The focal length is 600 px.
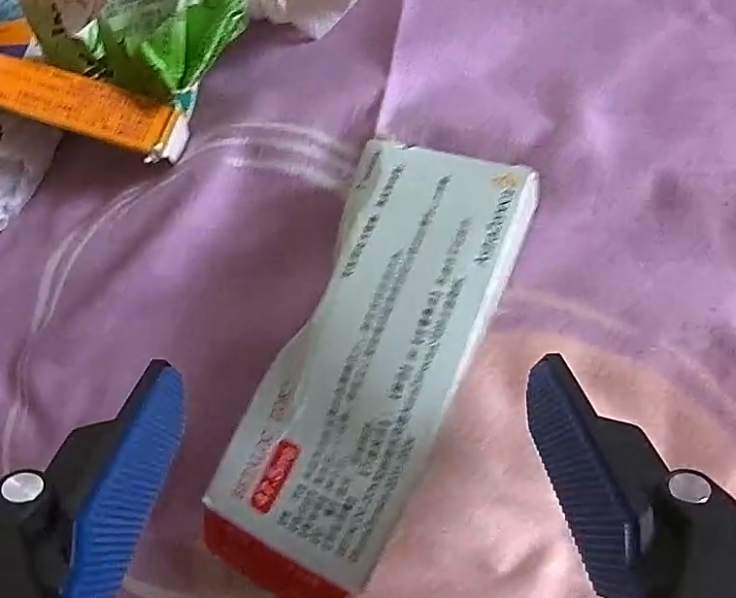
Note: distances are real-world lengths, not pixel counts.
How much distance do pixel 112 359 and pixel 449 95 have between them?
0.13 meters

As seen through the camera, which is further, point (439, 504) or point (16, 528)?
point (439, 504)

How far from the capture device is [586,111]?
15.7 cm

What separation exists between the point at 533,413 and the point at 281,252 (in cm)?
8.6

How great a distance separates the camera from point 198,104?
19.8 cm

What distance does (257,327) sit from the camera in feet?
0.53

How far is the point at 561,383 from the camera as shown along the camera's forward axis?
0.10m

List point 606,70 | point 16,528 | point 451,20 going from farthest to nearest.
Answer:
point 451,20 → point 606,70 → point 16,528

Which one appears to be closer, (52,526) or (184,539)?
(52,526)

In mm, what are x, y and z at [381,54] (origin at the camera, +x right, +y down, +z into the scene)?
(4, -78, 181)

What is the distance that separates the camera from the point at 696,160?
144 mm

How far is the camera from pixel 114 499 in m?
0.08

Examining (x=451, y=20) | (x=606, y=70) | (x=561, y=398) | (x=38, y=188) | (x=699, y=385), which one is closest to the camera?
(x=561, y=398)

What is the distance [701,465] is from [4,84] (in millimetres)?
232

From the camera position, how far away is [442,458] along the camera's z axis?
13.9 cm

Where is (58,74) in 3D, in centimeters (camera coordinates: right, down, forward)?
(-10.4, -7.2, 17.1)

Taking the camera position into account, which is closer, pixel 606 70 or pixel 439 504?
pixel 439 504

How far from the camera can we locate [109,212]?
18.9 cm

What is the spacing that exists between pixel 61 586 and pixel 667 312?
137 mm

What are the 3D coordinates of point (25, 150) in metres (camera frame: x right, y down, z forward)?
(-0.127, -0.051, 0.191)

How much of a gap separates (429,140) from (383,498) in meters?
0.10

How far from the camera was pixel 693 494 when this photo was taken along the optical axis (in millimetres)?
74
